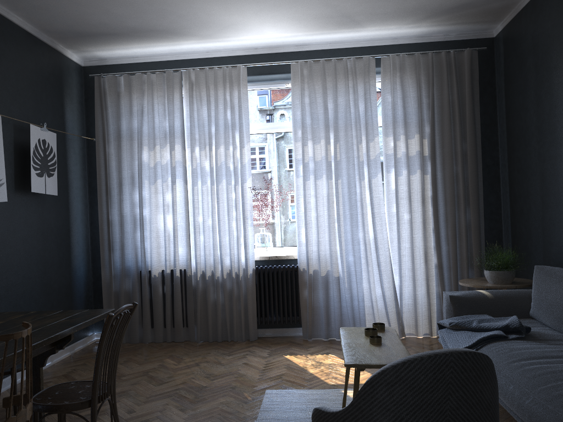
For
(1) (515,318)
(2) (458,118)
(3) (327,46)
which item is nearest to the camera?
(1) (515,318)

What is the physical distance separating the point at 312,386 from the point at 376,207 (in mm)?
1953

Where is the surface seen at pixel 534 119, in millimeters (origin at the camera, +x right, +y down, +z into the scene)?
(2123, -835, 4096)

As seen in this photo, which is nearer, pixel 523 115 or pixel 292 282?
pixel 523 115

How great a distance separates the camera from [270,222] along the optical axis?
208 inches

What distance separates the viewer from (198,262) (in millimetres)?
4914

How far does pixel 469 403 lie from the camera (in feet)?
4.62

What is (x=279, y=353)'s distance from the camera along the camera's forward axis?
4394 mm

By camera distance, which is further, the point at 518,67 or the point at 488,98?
the point at 488,98

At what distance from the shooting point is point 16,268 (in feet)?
13.0

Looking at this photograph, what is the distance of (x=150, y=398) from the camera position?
339cm

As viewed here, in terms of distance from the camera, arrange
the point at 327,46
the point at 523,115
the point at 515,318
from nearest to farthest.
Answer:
the point at 515,318
the point at 523,115
the point at 327,46

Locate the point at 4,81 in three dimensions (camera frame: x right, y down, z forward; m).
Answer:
(-2.22, -1.11, 3.91)

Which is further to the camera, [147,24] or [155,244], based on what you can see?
[155,244]

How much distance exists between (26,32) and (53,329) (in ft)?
10.1

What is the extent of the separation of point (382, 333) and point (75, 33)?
12.6ft

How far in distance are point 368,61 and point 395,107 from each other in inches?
20.4

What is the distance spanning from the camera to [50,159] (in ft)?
14.2

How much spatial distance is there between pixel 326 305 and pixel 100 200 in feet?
8.36

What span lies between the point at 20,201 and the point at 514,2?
4539mm

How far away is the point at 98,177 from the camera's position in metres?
5.03

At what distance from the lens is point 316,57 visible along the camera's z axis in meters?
5.04

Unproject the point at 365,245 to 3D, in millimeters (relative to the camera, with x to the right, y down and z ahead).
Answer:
(821, 266, 4775)
